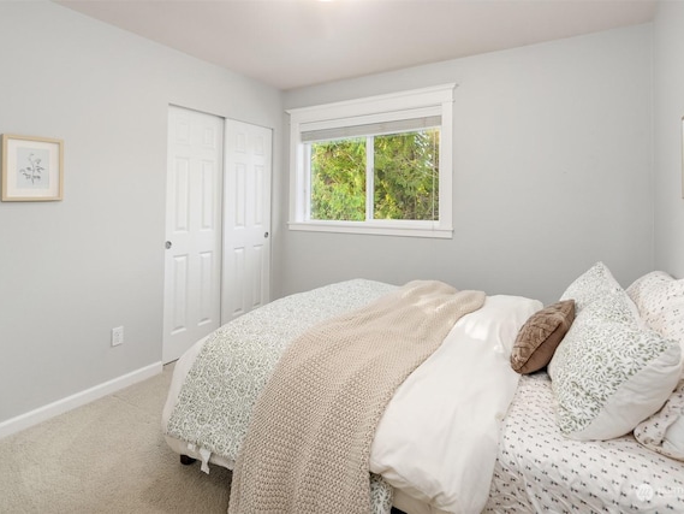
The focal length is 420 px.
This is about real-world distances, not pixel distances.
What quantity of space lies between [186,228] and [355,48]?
1.89 meters

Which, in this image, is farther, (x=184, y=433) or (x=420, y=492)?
(x=184, y=433)

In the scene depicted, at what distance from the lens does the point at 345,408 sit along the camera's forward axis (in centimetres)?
138

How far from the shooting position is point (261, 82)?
3.90 m

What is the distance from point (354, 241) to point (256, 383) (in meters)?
2.37

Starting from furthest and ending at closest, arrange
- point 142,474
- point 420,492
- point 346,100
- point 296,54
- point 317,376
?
point 346,100 → point 296,54 → point 142,474 → point 317,376 → point 420,492

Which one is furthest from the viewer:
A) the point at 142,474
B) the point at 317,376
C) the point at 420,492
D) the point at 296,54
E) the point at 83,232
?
the point at 296,54

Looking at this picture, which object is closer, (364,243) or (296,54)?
(296,54)

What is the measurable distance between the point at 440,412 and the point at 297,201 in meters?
3.17

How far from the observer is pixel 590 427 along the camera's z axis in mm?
1192

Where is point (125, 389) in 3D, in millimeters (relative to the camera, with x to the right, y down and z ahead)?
(-1482, 906, 2875)

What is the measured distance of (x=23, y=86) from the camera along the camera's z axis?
2.28 metres

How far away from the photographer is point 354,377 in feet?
4.82

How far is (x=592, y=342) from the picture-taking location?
133 cm

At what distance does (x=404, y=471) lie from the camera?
1226 millimetres

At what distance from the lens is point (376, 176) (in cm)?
384

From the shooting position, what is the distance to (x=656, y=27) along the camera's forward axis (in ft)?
8.33

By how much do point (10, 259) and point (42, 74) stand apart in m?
1.05

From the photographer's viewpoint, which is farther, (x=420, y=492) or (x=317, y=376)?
(x=317, y=376)

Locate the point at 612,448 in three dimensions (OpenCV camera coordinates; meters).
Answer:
(0.75, 0.53, 1.16)

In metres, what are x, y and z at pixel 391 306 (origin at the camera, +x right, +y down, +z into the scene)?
(0.26, 0.26, 2.24)

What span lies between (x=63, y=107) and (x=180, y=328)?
1735mm

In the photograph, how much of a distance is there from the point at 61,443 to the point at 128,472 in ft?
1.76
